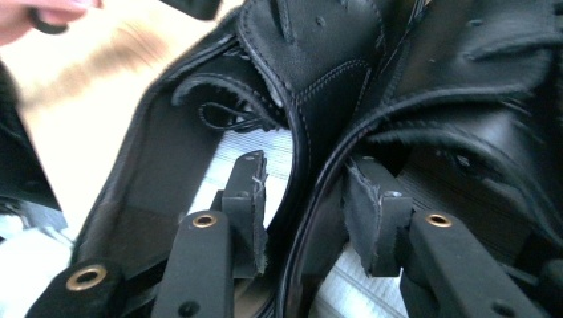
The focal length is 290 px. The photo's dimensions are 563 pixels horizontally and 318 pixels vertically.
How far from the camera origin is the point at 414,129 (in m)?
0.080

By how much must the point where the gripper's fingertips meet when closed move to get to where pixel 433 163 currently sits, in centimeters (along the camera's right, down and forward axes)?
(7.3, -0.4, 4.2)

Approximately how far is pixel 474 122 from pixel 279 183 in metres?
0.126

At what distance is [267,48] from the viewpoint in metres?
0.084

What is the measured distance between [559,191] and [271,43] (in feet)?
0.291

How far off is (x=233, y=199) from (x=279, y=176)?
4.44 inches

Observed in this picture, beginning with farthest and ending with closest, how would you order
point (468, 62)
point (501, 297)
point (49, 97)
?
1. point (49, 97)
2. point (468, 62)
3. point (501, 297)

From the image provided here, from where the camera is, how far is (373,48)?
0.454 feet

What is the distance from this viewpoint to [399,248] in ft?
0.249

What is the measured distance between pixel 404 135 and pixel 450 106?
1.4 cm

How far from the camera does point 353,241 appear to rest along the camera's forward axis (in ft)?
0.304

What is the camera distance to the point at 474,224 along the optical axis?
144mm

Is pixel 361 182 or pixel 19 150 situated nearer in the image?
pixel 361 182

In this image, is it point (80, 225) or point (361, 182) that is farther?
point (80, 225)

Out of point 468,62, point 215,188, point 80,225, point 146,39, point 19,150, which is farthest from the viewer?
point 19,150

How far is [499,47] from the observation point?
77mm

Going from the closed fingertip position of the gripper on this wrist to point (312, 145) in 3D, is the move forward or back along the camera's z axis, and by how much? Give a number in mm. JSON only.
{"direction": "back", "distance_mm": 20}

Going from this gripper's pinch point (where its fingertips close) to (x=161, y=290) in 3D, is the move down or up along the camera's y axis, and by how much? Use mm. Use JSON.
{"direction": "down", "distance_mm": 17}

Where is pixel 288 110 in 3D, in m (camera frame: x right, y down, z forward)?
(0.002, -0.014, 0.085)

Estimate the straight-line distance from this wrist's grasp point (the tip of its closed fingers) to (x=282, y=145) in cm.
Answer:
8.2

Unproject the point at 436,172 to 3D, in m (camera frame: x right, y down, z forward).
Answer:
(0.083, 0.008, 0.153)

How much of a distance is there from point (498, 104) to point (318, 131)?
0.161 ft

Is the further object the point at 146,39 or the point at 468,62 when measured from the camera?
the point at 146,39

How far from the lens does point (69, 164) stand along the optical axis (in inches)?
9.90

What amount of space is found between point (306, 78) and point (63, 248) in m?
0.358

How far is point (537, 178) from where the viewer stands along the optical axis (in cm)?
7.3

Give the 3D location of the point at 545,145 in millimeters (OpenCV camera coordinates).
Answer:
(69, -4, 75)
